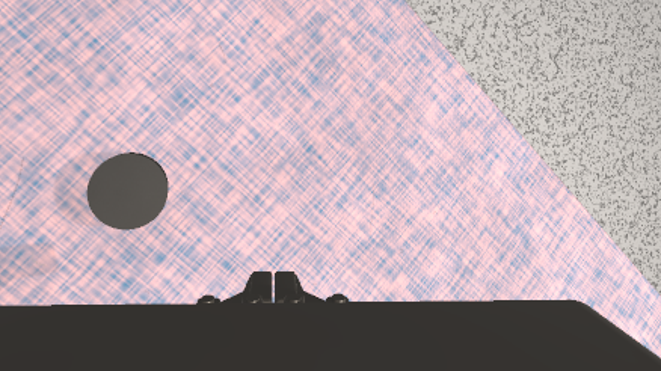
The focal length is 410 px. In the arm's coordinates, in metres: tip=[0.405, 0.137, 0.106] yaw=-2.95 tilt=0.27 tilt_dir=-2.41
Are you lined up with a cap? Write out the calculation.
Cap: at (127, 190)
Spot straight below the gripper: (243, 239)
Error right in the image ~ -0.061 m
Error up in the image ~ 0.031 m
Image right, in the arm's axes = (cos(yaw), sin(yaw)) = (cos(-2.95), sin(-2.95)) = (-0.982, -0.190)
Image up, in the arm's axes = (-sin(yaw), cos(yaw)) = (0.190, -0.982)
Move = error right * image right + error up * image up = -0.061 * (-0.982, -0.190) + 0.031 * (0.190, -0.982) = (0.066, -0.019) m
New position = tip + move = (0.405, 0.137) + (0.066, -0.019) = (0.471, 0.118) m
Distance to move = sqrt(0.066**2 + (-0.019)**2) = 0.069 m
Lined up (within 0.02 m)? 0.069 >= 0.02, so no
